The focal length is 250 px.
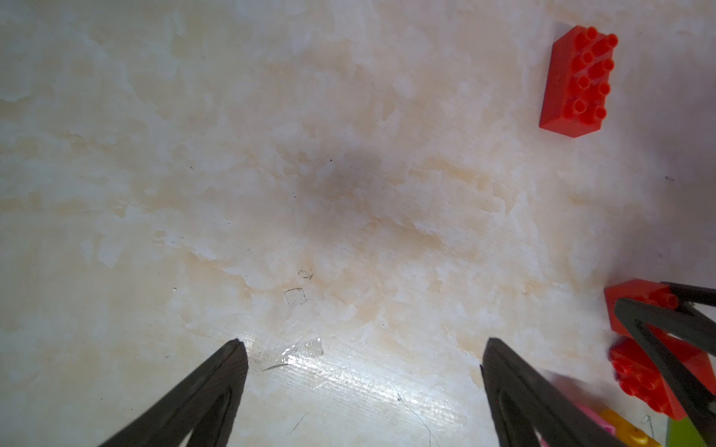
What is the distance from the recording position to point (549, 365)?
18.9cm

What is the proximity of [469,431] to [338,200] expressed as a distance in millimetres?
182

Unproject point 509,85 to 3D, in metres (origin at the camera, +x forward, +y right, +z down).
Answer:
(0.189, 0.112, -0.091)

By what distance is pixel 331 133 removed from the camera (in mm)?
173

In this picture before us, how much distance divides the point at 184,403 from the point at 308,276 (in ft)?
0.34

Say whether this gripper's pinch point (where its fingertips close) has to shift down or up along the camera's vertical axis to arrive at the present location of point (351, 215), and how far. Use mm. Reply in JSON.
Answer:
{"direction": "up", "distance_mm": 50}

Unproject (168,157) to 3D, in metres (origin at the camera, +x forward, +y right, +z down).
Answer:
(0.162, -0.124, -0.035)

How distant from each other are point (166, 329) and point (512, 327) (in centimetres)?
23.9

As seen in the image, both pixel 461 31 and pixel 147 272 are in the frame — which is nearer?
pixel 147 272

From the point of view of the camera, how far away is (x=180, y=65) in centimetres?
16.3

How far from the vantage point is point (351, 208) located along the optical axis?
17.4 centimetres

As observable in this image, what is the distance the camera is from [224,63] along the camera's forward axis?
0.17 m

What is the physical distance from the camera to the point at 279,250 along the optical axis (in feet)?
0.55

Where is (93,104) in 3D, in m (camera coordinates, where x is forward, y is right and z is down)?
(0.157, -0.169, -0.064)

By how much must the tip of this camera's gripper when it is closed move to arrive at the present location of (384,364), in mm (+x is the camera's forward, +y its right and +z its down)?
(80, 17, 48)

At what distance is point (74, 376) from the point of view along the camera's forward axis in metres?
0.15

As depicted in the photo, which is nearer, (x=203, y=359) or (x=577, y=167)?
(x=203, y=359)

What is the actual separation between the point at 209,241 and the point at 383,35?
0.18 m

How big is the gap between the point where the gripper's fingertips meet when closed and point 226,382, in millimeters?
47

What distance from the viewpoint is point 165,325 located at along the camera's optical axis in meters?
0.16

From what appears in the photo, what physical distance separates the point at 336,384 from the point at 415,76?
0.688 feet

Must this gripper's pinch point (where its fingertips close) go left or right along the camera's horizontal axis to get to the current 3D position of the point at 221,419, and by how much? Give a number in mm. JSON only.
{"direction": "left", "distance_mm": 46}

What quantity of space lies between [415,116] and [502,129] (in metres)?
0.07

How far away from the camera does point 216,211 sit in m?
0.16

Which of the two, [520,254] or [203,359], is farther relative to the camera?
[520,254]
